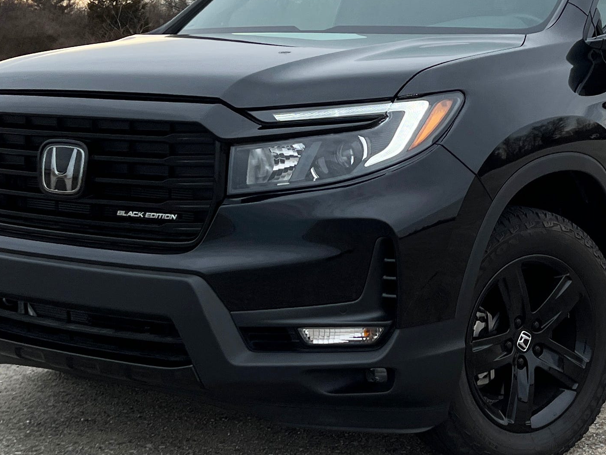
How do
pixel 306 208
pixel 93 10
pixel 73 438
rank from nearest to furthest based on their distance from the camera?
pixel 306 208
pixel 73 438
pixel 93 10

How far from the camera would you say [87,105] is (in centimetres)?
325

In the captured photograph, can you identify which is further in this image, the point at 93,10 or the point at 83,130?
the point at 93,10

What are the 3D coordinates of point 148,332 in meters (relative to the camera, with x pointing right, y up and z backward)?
(-0.40, -0.27, -3.17)

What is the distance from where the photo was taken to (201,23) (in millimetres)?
4506

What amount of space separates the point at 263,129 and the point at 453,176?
1.67 ft

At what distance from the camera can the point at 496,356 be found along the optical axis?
3371mm

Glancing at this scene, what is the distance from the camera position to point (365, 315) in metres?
3.05

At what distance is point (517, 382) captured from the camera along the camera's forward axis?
3.46m

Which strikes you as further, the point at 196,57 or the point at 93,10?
the point at 93,10

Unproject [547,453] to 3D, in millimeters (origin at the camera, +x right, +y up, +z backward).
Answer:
(722, -664, -3506)

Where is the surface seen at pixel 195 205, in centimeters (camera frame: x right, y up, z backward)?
(-28, 6, -309)

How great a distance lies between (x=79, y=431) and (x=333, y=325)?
1.27 meters

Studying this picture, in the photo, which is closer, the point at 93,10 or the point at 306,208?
the point at 306,208

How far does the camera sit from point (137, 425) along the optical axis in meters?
3.98

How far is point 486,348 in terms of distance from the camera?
332 centimetres

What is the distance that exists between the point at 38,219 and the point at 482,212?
1244 millimetres

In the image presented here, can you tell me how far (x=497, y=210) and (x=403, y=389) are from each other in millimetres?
543

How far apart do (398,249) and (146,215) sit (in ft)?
2.24

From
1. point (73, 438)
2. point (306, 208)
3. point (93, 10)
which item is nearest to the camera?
point (306, 208)

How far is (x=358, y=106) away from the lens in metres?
3.04

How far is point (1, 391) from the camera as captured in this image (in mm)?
4393

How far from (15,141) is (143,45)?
62cm
